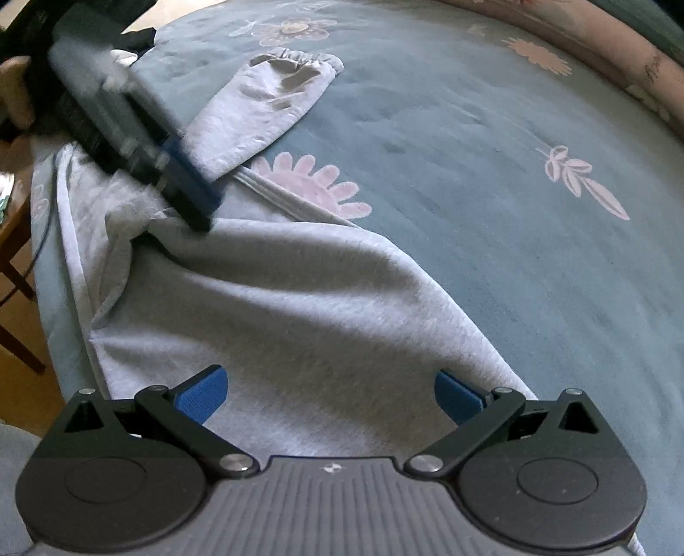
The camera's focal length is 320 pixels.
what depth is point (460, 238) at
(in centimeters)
Maybe 23.9 cm.
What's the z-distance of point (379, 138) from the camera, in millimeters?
300 mm.
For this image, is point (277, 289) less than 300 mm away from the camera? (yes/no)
yes
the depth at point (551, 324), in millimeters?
Estimated at 201 mm.
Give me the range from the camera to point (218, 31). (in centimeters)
It's about 53.5 cm away.
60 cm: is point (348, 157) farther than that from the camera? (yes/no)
no
